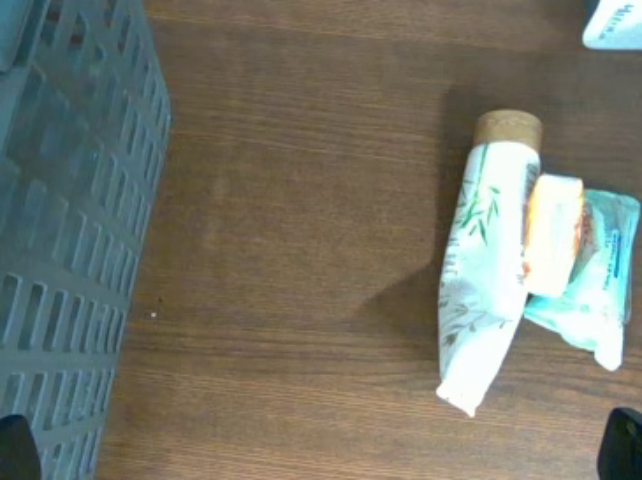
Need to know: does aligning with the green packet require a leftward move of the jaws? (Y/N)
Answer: N
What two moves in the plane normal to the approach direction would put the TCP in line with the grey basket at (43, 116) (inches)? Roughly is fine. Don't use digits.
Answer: left: four inches, up: one inch
